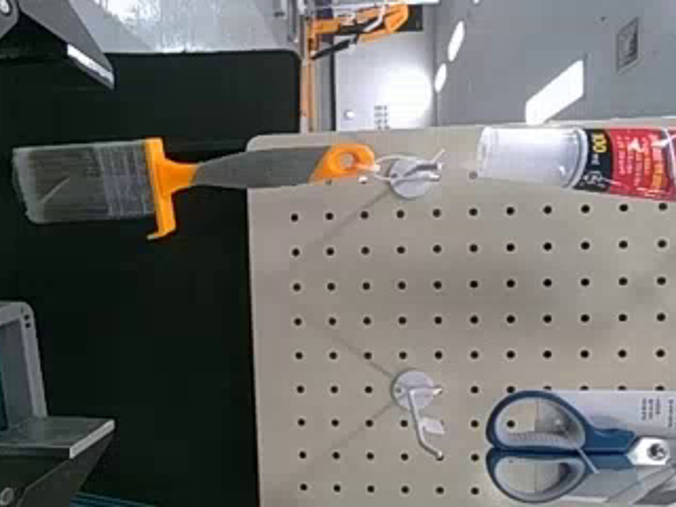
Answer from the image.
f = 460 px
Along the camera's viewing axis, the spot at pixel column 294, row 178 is 11.2 inches out.
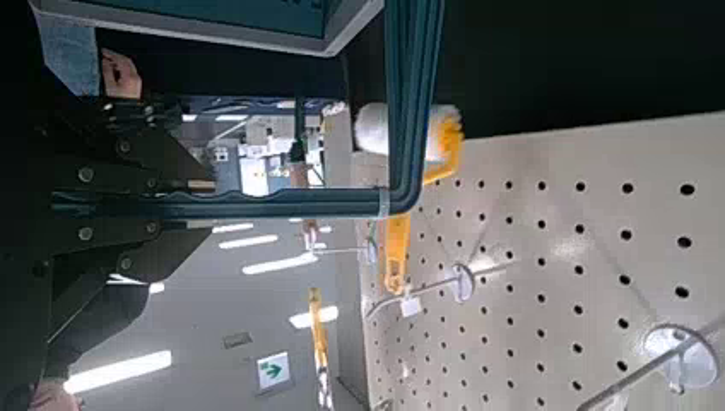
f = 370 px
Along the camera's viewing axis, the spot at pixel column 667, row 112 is 8.5 inches out.
